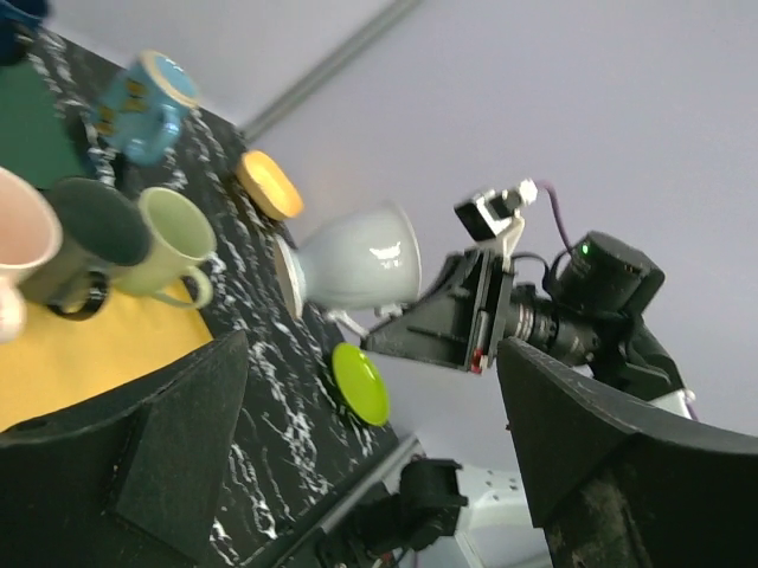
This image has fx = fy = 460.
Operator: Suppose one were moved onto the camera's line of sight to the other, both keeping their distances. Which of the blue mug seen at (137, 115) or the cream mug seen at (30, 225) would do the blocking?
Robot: the cream mug
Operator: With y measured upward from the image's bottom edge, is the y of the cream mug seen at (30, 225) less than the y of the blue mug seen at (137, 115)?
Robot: yes
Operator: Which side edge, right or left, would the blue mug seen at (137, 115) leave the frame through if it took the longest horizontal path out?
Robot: right
